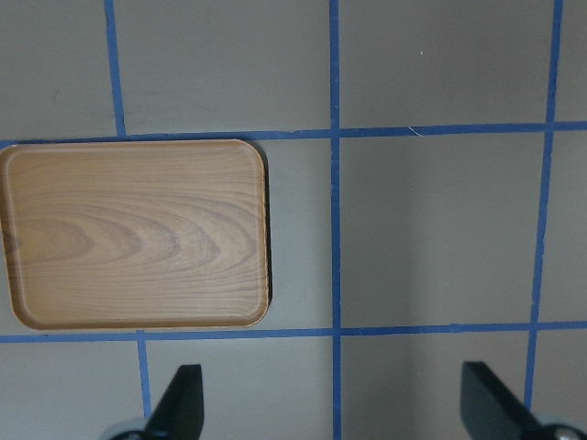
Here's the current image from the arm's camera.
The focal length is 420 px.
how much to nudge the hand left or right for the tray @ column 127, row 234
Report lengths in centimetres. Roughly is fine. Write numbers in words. Twenty-one centimetres left.
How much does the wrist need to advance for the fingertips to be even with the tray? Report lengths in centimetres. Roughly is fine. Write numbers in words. Thirty-four centimetres.
